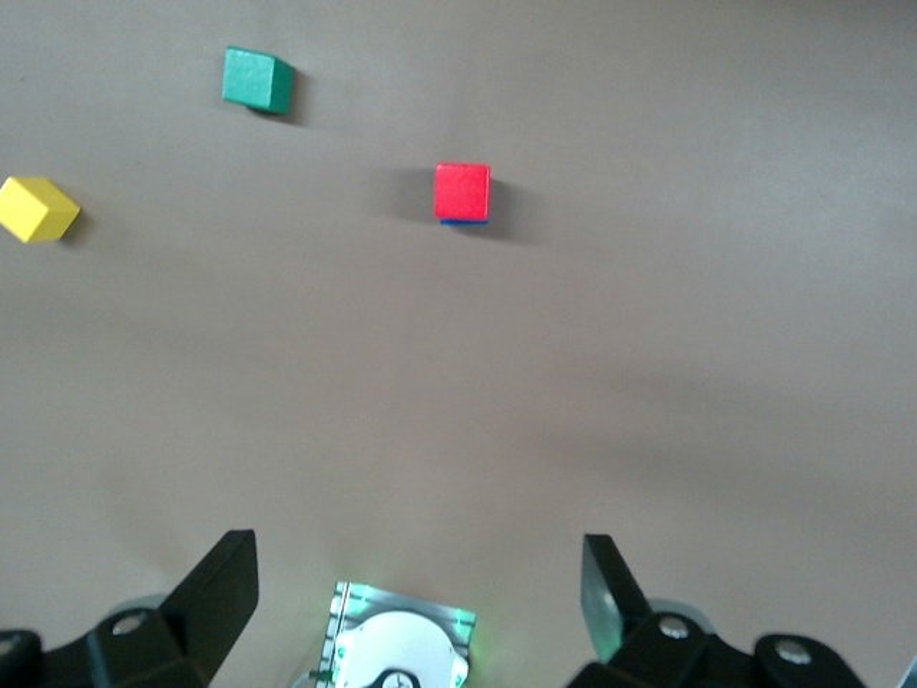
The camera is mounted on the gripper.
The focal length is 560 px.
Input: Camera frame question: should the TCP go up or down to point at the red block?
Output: up
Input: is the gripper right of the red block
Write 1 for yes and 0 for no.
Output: 0
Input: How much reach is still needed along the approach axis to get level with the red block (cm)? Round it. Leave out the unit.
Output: 39
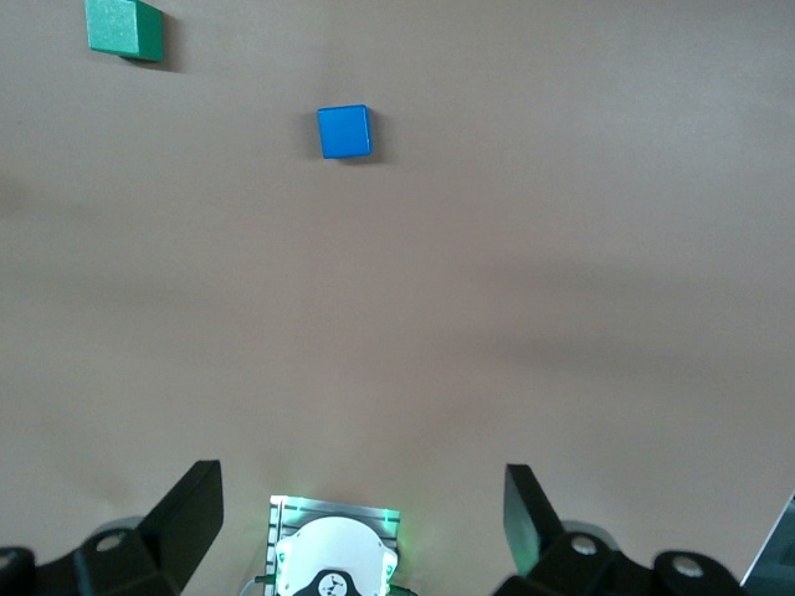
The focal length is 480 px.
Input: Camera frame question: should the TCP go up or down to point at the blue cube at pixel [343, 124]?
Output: up
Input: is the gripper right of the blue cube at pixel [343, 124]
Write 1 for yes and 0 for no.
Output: 1
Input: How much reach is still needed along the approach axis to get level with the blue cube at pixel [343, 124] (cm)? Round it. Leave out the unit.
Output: 35
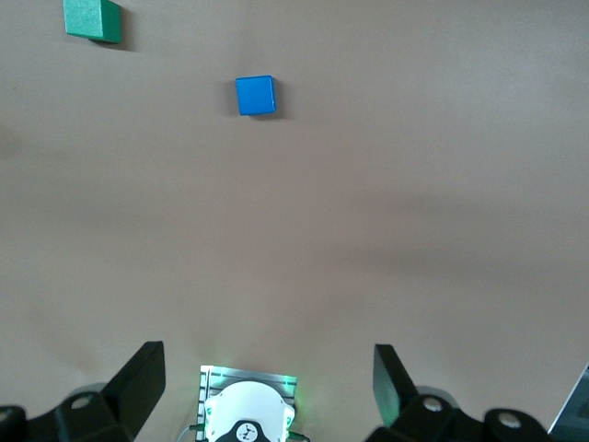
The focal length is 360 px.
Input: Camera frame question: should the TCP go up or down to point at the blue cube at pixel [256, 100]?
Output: up
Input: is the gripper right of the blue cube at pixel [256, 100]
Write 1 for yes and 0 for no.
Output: 1
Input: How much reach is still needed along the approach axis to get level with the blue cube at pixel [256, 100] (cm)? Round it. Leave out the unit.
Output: 35
